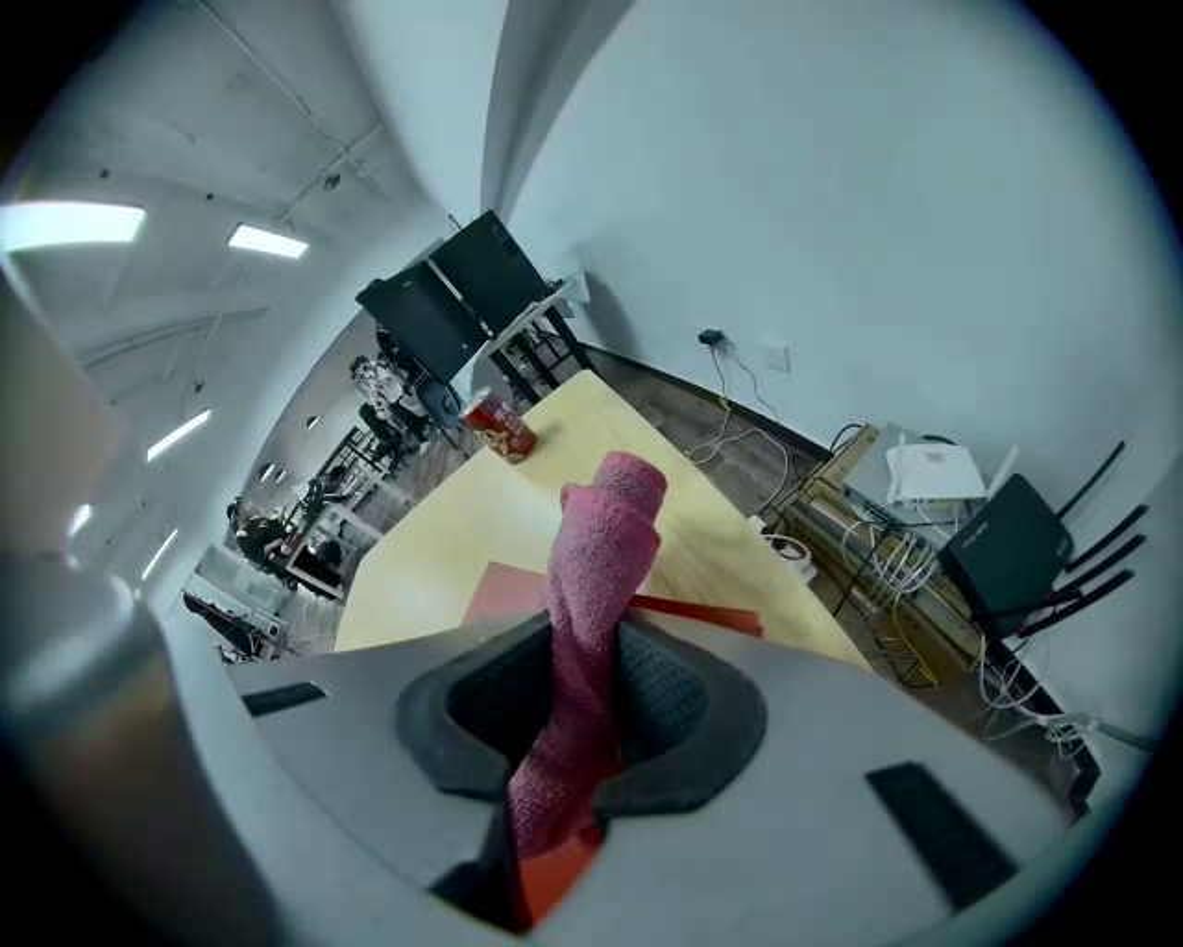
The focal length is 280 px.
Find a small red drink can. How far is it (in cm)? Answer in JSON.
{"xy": [490, 415], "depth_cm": 29.6}
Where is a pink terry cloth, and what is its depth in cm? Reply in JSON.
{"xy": [605, 544], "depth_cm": 9.2}
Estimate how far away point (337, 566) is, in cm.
267.3
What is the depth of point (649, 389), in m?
1.608
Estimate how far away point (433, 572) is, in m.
0.289
